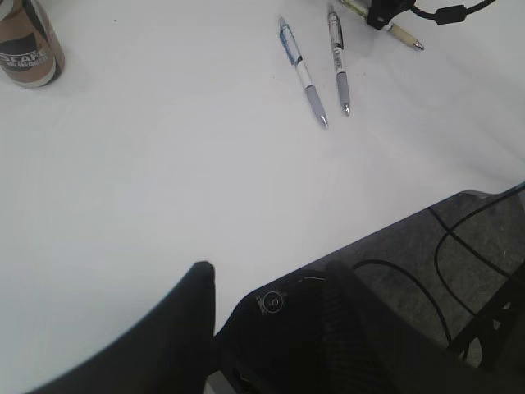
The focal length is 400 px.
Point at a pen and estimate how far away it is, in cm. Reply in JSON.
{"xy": [285, 33], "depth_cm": 48.6}
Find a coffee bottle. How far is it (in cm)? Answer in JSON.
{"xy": [31, 55], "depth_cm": 35.3}
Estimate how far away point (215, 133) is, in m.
0.442
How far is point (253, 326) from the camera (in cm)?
89.2
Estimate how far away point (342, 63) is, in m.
0.503
